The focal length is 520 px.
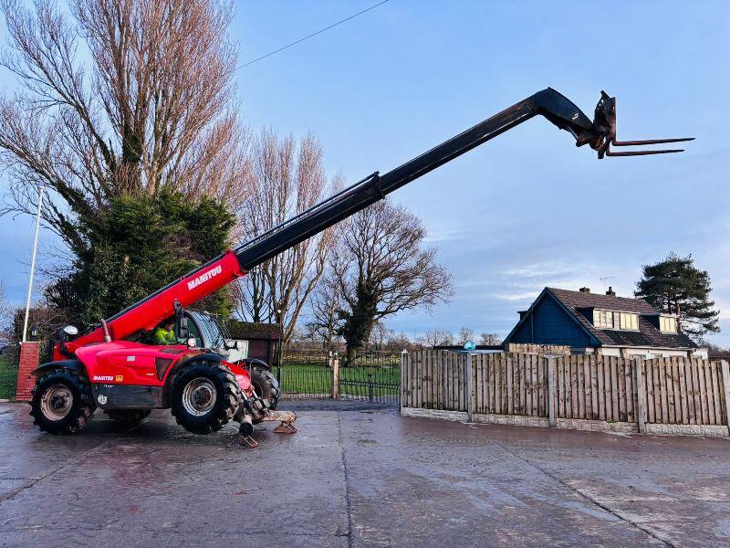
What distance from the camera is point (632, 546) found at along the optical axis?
4.40 m

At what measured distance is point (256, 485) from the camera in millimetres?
5984

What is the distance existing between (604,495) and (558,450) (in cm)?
306

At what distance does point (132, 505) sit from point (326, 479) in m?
2.20

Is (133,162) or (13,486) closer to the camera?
(13,486)

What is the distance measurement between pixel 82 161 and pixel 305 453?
58.5 ft

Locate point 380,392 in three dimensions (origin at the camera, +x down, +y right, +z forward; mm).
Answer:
(3846, 520, 17062)

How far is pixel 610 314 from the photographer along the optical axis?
35.9m

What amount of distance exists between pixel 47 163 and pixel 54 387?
45.9ft

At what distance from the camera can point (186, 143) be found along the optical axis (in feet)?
74.0

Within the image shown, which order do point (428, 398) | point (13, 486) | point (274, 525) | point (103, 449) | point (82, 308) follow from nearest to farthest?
point (274, 525) → point (13, 486) → point (103, 449) → point (428, 398) → point (82, 308)

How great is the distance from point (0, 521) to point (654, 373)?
1185cm

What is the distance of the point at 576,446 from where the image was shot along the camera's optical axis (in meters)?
9.52

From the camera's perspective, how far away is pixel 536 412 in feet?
39.7

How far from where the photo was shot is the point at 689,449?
9586 millimetres

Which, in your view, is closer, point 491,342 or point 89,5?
point 89,5

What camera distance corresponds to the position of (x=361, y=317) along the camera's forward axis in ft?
136

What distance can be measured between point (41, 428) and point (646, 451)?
34.9 ft

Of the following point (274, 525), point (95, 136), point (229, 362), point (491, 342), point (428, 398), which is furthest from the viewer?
point (491, 342)

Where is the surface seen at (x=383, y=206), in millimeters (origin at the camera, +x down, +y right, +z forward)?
(-5669, 1581, 44312)

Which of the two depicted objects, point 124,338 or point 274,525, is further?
point 124,338

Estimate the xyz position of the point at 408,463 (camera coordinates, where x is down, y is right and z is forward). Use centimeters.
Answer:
(271, 62, 751)

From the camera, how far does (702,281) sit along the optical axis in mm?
53625
